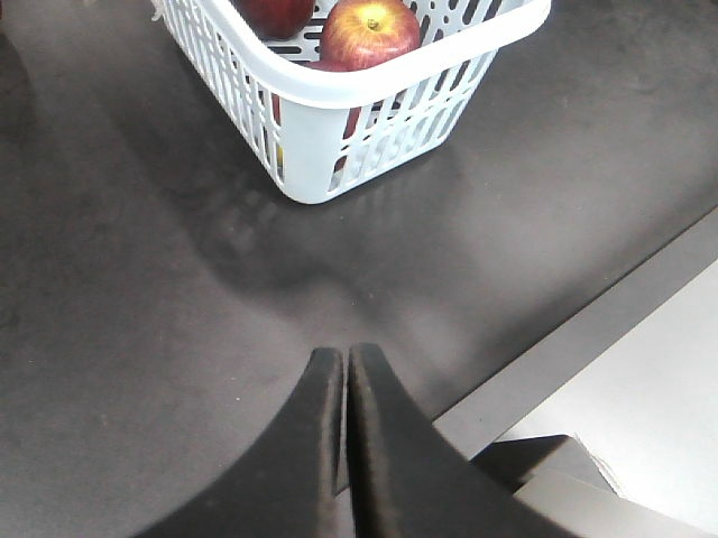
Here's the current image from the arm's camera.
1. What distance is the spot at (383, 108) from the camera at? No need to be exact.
The range from the camera to the spot at (383, 108) is 13 in.
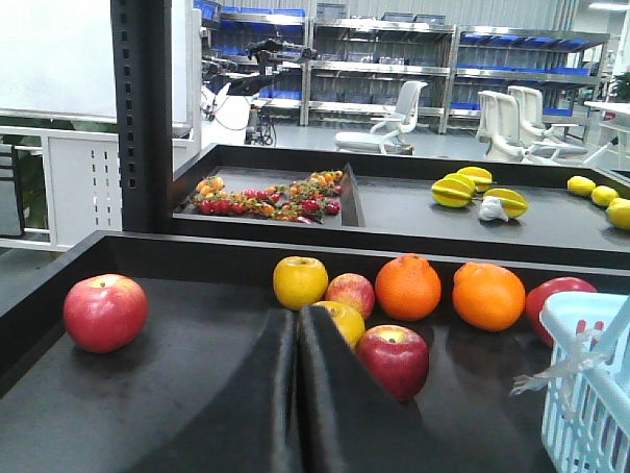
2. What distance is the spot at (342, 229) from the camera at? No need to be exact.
The range from the camera to the spot at (342, 229) is 36 in.
